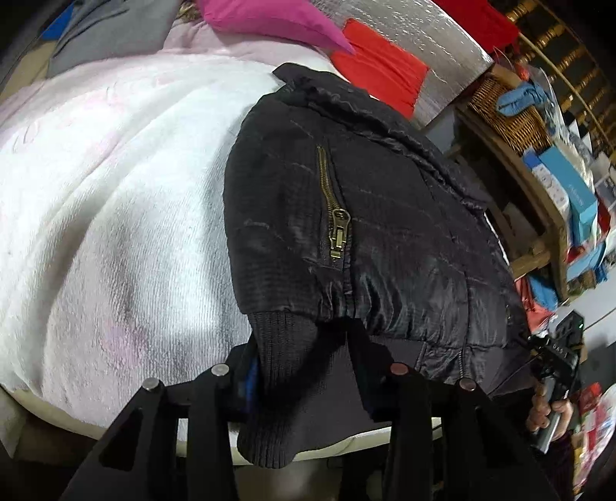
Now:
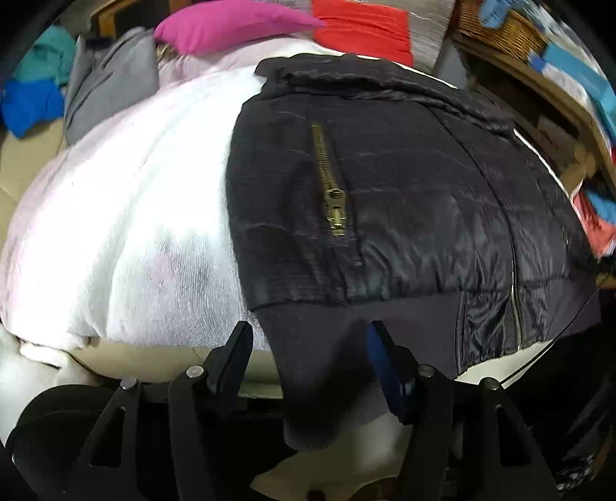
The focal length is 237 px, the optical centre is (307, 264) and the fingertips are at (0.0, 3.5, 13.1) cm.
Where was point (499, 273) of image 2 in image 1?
[455, 333]
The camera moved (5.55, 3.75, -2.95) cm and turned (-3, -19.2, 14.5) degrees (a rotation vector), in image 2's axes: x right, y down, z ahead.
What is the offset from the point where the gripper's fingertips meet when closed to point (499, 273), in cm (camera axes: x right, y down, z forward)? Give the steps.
Same point in image 1: (455, 333)
Lens distortion: too large to triangulate
Depth ≈ 14.1 cm
Right of the camera ≈ 15.2 cm
Down from the camera ≈ 0.7 cm
Offset = (right, down, depth) - fingertips = (15.2, 0.7, 14.1) - (0.0, 3.5, 13.1) = (15.2, -2.8, 1.0) cm
Between the fingers? no
